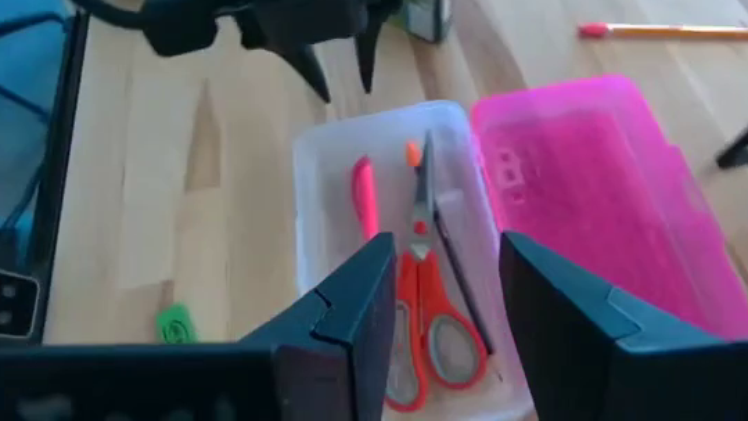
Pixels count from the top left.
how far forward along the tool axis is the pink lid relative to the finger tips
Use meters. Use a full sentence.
The approach-axis offset between the TCP and the pink lid is 0.220m.
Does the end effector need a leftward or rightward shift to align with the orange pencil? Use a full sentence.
Relative to my fingers, the orange pencil is on my right.
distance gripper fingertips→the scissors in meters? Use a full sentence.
The scissors are located 0.203m from the end effector's fingertips.
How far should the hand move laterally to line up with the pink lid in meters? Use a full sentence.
I need to move sideways to line up with the pink lid, and the move is 0.126m right.
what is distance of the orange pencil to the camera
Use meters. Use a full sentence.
The estimated depth of the orange pencil from the camera is 0.406m.
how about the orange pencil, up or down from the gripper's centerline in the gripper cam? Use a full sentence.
To point right at the orange pencil, the image-frame shift for the gripper is up.
